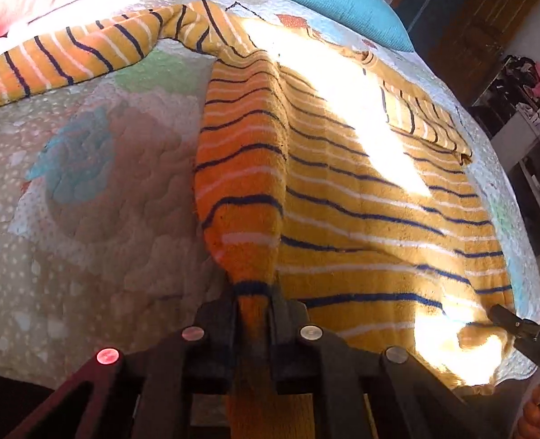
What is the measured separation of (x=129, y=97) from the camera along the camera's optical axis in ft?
0.66

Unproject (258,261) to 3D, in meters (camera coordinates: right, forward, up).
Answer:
(-0.005, 0.116, -0.018)

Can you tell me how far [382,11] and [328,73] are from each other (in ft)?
1.45

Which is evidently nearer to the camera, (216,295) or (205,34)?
(216,295)

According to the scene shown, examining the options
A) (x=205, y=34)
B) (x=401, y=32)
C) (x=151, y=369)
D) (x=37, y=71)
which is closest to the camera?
(x=151, y=369)

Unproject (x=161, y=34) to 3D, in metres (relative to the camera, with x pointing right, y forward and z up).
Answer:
(-0.123, 0.252, 0.213)

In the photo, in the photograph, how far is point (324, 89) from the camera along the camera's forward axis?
0.31 meters

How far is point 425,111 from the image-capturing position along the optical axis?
40.7 cm

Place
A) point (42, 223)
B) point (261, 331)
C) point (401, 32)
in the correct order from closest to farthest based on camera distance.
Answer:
1. point (261, 331)
2. point (42, 223)
3. point (401, 32)

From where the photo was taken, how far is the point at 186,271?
0.15 metres

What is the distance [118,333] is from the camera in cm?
12.1

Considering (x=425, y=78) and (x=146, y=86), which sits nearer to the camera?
(x=146, y=86)

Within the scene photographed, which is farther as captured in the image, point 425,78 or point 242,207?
point 425,78

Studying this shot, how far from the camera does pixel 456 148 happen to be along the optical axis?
0.36 meters

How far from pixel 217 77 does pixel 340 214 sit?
170mm

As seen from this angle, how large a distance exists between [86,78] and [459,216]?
42.9 centimetres

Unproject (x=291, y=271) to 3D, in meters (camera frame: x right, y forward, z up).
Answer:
(0.013, 0.165, -0.031)

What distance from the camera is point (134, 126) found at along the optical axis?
0.609 feet

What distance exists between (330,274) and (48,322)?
169 millimetres

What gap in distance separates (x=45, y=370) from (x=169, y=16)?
0.34 metres

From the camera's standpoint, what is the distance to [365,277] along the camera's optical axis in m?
0.18

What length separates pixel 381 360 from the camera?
2.80 inches

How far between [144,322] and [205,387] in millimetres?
77
